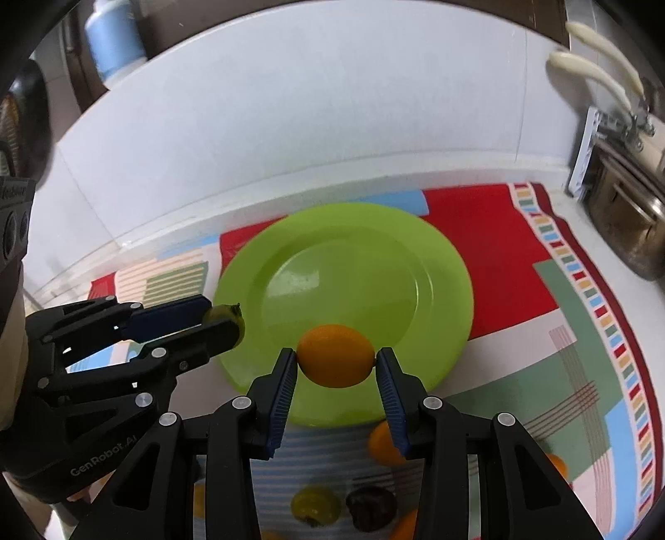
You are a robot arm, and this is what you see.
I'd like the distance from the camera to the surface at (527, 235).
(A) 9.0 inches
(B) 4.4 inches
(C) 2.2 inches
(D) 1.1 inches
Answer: A
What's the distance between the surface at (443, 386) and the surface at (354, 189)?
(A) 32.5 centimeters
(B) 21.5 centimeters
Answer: B
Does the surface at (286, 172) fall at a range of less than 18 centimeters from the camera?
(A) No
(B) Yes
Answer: A
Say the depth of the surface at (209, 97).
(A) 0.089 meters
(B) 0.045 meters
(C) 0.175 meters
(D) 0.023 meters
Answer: C
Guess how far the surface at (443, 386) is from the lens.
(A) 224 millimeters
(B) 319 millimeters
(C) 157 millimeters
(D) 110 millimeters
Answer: C
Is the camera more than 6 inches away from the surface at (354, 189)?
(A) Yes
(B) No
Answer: A
